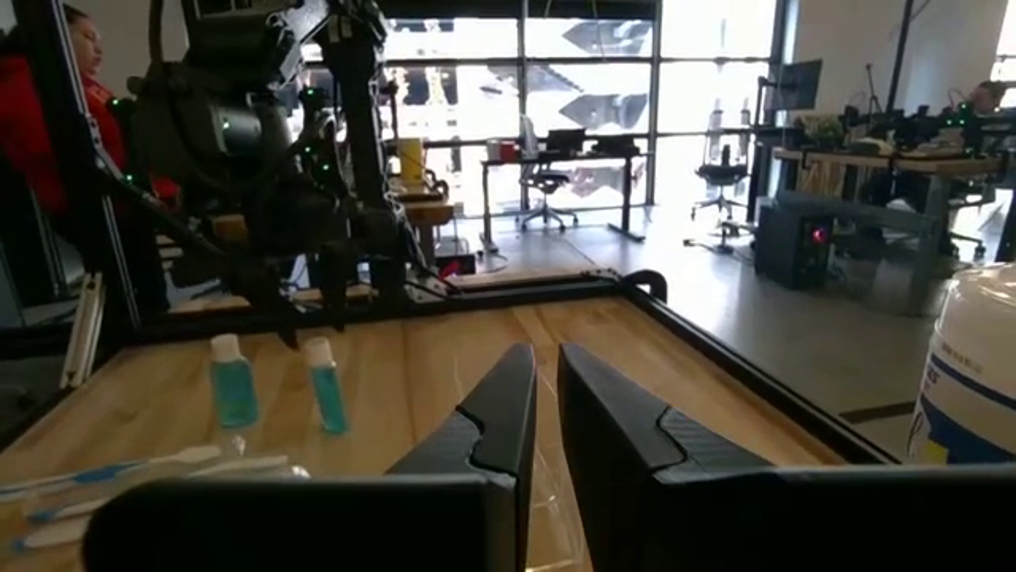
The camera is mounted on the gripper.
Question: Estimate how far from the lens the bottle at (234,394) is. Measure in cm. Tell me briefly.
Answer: About 49.4 cm from the camera.

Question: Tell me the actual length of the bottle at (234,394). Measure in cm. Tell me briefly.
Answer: About 9.2 cm.

